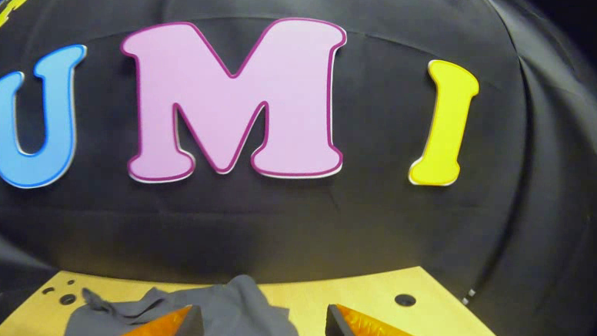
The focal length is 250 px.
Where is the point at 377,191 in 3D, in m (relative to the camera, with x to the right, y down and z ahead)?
(0.153, 0.047, 0.457)

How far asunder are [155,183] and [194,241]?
0.153 meters

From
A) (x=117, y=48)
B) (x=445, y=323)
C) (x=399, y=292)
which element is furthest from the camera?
(x=399, y=292)

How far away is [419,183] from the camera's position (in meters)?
0.475

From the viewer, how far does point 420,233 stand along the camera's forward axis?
0.540m

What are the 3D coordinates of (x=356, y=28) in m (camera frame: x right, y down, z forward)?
(0.106, -0.269, 0.346)

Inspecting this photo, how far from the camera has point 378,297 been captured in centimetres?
48.2

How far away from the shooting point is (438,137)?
447 millimetres

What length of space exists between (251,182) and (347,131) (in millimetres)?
181

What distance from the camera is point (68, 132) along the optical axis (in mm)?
271

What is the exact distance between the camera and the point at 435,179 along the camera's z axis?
0.483 meters

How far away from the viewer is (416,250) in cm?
56.7

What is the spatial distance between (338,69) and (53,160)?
0.517m

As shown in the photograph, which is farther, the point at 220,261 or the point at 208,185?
the point at 220,261

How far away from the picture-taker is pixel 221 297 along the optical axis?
1.443 ft

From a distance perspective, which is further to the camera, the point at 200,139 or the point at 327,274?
the point at 327,274

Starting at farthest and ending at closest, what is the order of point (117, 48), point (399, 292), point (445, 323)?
1. point (399, 292)
2. point (445, 323)
3. point (117, 48)

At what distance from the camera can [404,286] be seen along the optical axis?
20.45 inches

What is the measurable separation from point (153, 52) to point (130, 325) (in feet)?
1.803

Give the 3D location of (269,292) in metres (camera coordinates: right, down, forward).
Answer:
(-0.059, 0.321, 0.497)

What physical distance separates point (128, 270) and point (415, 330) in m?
0.651

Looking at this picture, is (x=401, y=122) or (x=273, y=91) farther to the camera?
(x=401, y=122)

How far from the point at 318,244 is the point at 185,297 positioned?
0.317 m
